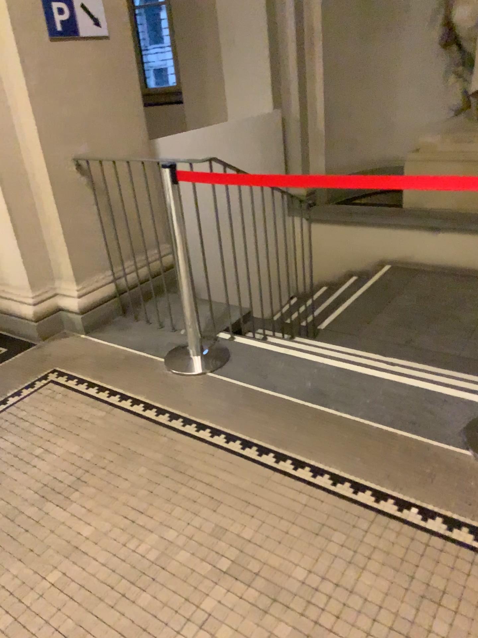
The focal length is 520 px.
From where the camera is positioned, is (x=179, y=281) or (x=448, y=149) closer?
(x=179, y=281)

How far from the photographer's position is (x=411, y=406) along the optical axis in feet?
7.31

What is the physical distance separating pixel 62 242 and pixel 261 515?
2048 mm

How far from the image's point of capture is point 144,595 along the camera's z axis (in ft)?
5.06

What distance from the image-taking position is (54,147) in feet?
9.68

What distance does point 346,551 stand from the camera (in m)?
1.62

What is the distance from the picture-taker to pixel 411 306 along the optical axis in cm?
422

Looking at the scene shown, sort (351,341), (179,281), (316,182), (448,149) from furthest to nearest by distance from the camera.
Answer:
(448,149)
(351,341)
(179,281)
(316,182)

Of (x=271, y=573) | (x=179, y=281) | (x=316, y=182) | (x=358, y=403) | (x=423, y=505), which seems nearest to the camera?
(x=271, y=573)

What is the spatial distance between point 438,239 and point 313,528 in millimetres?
3603

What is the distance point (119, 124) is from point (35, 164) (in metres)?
0.62

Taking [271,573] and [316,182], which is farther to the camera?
[316,182]

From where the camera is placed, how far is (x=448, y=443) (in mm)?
2002

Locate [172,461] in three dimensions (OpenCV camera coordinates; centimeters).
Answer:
(-26, 59, 207)

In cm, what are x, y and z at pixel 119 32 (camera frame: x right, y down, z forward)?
(-71, -168, 316)

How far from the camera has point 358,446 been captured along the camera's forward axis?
6.71 feet

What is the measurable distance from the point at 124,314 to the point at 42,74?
1.45 m

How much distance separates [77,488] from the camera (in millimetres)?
1979

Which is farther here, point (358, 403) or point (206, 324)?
point (206, 324)

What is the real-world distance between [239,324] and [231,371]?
652 mm

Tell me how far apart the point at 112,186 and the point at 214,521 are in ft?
6.93

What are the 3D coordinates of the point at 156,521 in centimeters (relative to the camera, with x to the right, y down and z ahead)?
(-28, 72, 180)

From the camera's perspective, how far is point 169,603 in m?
1.51
